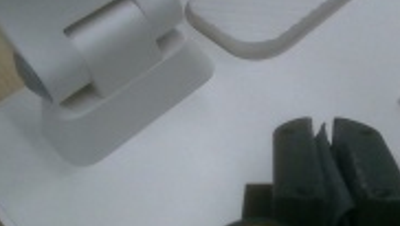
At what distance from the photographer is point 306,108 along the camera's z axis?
4.96 inches

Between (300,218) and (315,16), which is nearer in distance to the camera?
(300,218)

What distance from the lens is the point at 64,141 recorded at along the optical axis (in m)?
0.124

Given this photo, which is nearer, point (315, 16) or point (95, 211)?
point (95, 211)

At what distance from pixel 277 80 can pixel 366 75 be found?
2.5cm

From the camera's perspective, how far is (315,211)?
7.0cm

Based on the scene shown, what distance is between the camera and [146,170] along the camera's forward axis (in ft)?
0.401

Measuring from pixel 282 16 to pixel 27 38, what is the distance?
73 mm

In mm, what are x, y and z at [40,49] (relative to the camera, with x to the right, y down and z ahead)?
(-33, -13, 108)

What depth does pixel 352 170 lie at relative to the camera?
0.256 feet

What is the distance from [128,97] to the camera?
124mm

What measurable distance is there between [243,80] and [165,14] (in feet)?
0.096

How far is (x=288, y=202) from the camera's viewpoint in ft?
0.234

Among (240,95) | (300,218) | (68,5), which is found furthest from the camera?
(240,95)

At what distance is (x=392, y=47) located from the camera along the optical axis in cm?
13.5

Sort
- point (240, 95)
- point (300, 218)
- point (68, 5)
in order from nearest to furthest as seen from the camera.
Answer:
point (300, 218) → point (68, 5) → point (240, 95)

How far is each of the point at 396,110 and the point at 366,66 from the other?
17 mm

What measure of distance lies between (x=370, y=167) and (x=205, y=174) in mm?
50

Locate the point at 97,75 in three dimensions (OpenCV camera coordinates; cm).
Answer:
(-2.3, -0.9, 11.6)

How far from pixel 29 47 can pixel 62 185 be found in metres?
0.035

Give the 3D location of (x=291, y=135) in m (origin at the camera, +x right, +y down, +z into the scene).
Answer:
(0.018, 0.004, 0.091)

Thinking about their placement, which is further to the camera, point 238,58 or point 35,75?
point 238,58

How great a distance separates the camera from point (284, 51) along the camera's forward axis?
0.141 meters
